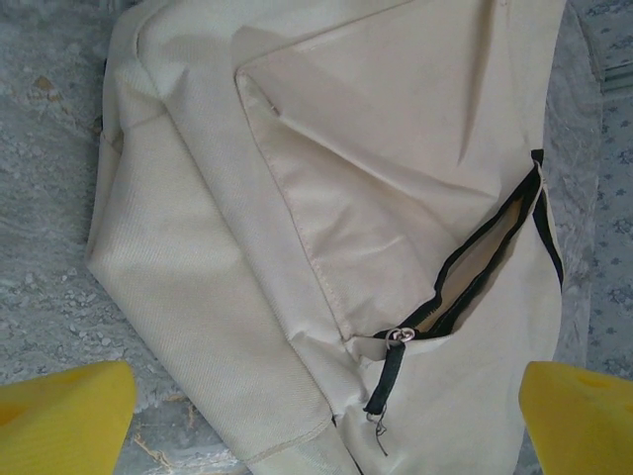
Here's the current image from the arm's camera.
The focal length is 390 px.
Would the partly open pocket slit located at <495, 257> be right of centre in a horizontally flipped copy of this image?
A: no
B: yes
A
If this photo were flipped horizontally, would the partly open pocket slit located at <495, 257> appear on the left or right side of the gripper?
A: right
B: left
B
